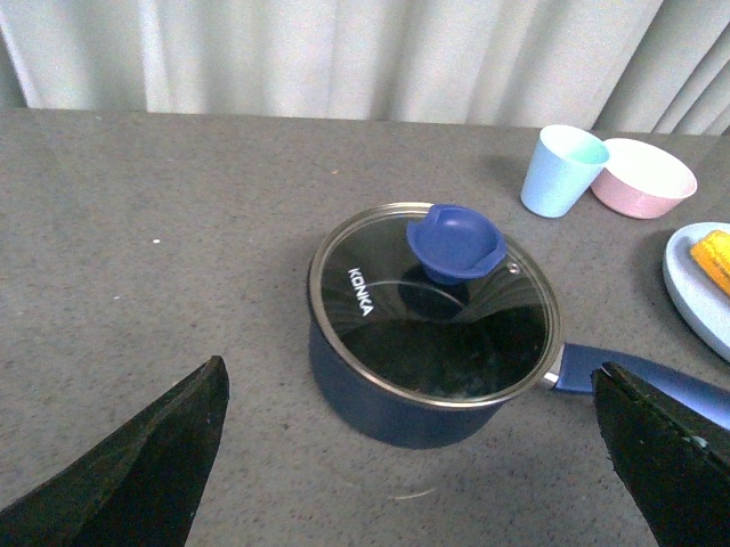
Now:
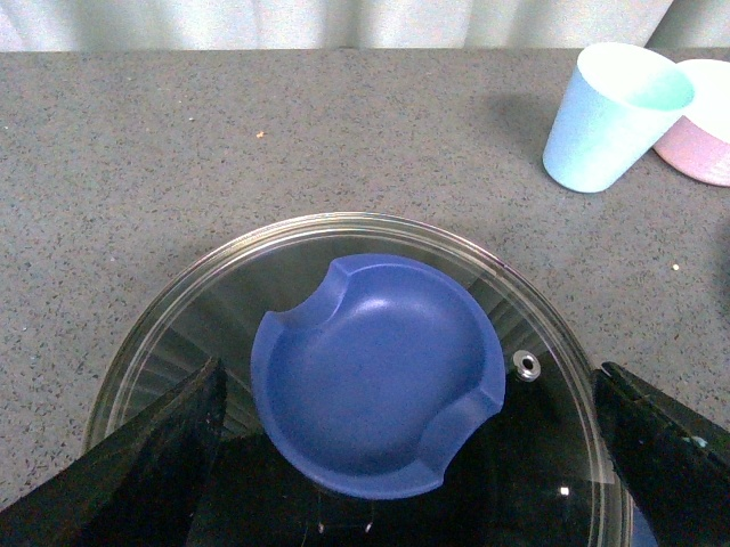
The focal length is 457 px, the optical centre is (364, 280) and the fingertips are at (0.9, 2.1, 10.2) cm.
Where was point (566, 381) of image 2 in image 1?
[534, 286]
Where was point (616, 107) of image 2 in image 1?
[563, 162]
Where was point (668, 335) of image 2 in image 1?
[601, 300]
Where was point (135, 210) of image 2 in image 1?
[260, 213]
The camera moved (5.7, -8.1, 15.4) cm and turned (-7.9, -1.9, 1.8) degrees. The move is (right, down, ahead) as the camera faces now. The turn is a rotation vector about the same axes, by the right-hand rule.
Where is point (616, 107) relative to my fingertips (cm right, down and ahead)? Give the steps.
Match in image 1: (563, 162)
Lens distortion: small
Without the rotation = (563, 162) rotated by (7.9, 1.9, -1.8) degrees = (586, 82)
Parallax in x = 586 - 616 = -30 px
Pixels from centre = 586 - 364 = 222 px
Depth = (focal length · move right - pixels from centre · move ahead) / parallax = (457 · 5.7 - 222 · 15.4) / (-30) = (2604.9 - 3418.8) / (-30) = -813.9 / (-30) = 27.1 cm
Right of the camera ≈ 15.2 cm
Down from the camera ≈ -10.3 cm
Offset = (right, down, depth) - fingertips = (15.2, -10.3, 27.1) - (0.9, 2.1, 10.2) = (14.3, -12.4, 16.9) cm
If I closed now, would that point be between the fingertips? no
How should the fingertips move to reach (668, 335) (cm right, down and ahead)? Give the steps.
Match in image 1: (601, 300)
Lens distortion: small
Without the rotation = (601, 300) rotated by (7.9, 1.9, -1.8) degrees = (621, 229)
Parallax in y = 229 - 335 = -106 px
Pixels from centre = 229 - 280 = -51 px
Depth = (focal length · move down - pixels from centre · move ahead) / parallax = (457 · (-8.1) - (-51) · 15.4) / (-106) = (-3701.7 - (-785.4)) / (-106) = -2916.3 / (-106) = 27.5 cm
Right of the camera ≈ 18.6 cm
Down from the camera ≈ 3.4 cm
Offset = (right, down, depth) - fingertips = (18.6, 3.4, 27.5) - (0.9, 2.1, 10.2) = (17.7, 1.3, 17.3) cm
If I closed now, would that point be between the fingertips? no
